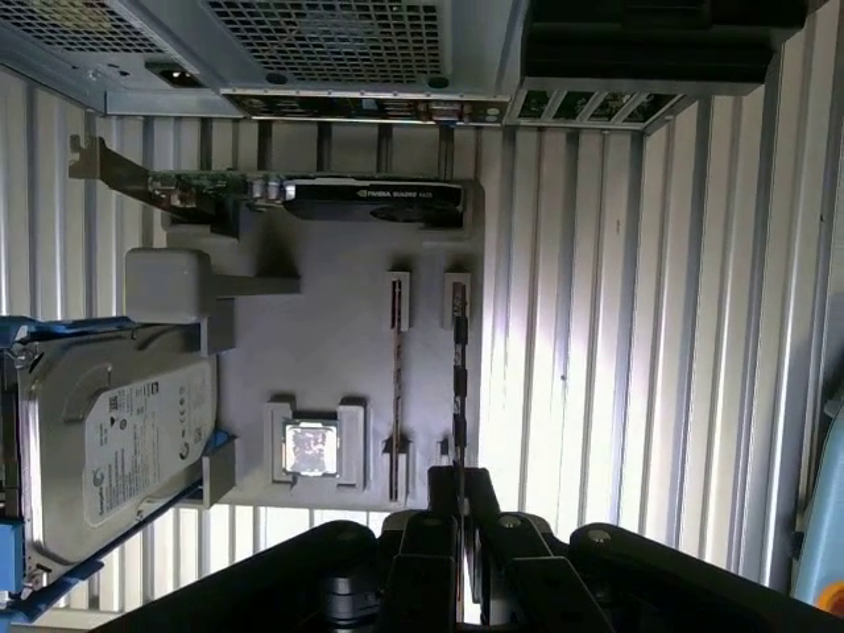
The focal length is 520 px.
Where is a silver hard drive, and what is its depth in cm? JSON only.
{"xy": [115, 416], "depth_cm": 24.1}
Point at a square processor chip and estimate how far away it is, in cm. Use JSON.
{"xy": [311, 445], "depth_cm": 32.9}
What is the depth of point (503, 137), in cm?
32.4
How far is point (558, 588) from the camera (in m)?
0.086
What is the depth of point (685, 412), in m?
0.336
